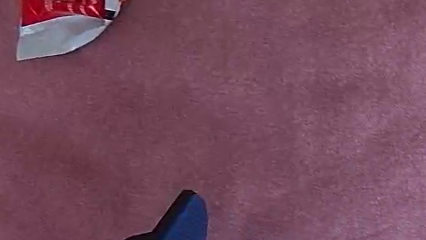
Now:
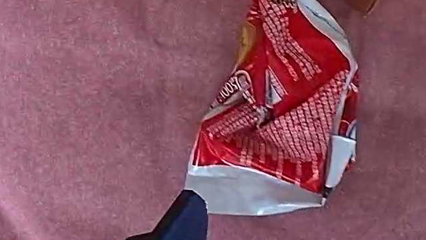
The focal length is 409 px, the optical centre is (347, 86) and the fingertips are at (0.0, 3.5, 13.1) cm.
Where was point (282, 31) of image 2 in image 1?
out of view
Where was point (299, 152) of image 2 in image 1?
out of view
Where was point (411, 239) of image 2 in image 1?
[192, 48]
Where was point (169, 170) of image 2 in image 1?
[14, 44]
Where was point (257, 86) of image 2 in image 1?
out of view
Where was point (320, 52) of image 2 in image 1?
out of view
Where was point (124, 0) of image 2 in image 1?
out of view
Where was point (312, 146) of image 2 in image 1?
out of view
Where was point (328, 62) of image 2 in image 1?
out of view
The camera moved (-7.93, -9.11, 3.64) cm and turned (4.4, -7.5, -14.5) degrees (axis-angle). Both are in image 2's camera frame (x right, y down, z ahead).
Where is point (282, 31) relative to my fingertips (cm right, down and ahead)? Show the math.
Same point in image 1: out of view, so can't triangulate
Depth by eye: about 16.1 cm
Right of the camera = (x - centre x) * depth / focal length = (282 - 347) * 16.1 / 409 = -2.6 cm
Down from the camera = (y - centre y) * depth / focal length = (31 - 86) * 16.1 / 409 = -2.2 cm
From the fingertips = (right, down, depth) - fingertips = (-2.6, -2.2, 16.1) - (0.0, 3.5, 13.1) = (-2.6, -5.7, 3.0) cm
Between the fingers? no
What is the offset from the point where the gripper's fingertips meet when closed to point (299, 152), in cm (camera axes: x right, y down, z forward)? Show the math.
Same point in image 1: out of view, so can't triangulate
Depth by eye: about 16.1 cm
Right of the camera = (x - centre x) * depth / focal length = (299 - 347) * 16.1 / 409 = -1.9 cm
Down from the camera = (y - centre y) * depth / focal length = (152 - 86) * 16.1 / 409 = 2.6 cm
From the fingertips = (right, down, depth) - fingertips = (-1.9, 2.6, 16.1) - (0.0, 3.5, 13.1) = (-1.9, -0.9, 3.0) cm
Between the fingers? no
